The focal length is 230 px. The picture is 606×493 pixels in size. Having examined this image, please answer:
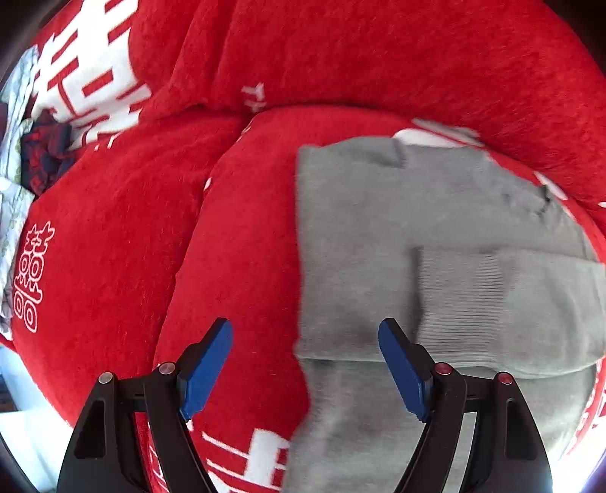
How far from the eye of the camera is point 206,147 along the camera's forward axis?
0.757 feet

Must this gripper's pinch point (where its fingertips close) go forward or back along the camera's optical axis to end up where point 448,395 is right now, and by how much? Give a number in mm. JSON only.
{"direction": "back", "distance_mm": 74}

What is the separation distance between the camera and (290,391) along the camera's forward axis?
13.1cm

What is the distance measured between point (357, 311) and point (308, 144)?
0.516 ft

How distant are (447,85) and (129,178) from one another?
33.8 cm

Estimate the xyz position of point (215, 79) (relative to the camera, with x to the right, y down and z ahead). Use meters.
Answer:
(-0.097, -0.194, 0.187)

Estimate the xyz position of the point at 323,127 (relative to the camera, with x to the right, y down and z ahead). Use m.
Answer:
(0.019, -0.129, 0.207)

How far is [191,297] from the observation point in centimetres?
17.3

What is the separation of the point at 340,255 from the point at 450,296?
7.5 centimetres

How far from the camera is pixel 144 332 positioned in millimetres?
171

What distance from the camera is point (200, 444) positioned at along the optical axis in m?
0.12

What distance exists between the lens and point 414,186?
0.16m

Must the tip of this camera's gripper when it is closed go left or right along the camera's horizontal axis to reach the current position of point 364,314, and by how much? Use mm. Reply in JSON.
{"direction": "right", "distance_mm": 34}

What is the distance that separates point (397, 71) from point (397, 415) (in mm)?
258

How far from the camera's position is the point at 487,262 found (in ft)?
0.42

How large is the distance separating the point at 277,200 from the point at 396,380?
0.495 feet

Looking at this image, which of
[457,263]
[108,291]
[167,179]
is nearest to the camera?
[457,263]

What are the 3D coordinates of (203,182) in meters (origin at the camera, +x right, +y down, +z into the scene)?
(-0.105, -0.078, 0.219)

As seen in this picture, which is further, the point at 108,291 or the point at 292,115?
the point at 292,115

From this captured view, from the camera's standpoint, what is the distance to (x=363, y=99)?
0.20 metres

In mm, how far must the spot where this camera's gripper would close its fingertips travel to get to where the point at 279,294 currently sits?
31

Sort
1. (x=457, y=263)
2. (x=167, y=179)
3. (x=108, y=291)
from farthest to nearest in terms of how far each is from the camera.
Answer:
(x=167, y=179)
(x=108, y=291)
(x=457, y=263)

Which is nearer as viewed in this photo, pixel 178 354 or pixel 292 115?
pixel 178 354

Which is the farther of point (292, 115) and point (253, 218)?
point (292, 115)

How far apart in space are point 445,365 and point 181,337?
7.06 inches

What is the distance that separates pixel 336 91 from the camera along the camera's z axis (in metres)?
0.19

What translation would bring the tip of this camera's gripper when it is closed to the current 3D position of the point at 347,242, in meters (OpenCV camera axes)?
(0.027, -0.045, 0.014)
